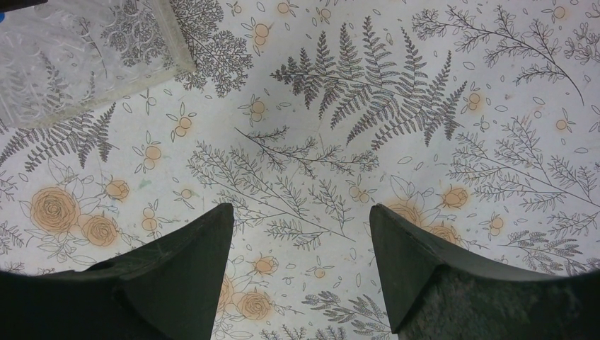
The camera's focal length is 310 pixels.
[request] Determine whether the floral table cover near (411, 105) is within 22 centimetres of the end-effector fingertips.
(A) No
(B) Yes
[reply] B
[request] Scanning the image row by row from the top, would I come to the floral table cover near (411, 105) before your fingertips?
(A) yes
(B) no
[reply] A
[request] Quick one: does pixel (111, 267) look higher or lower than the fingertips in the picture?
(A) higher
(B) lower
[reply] B
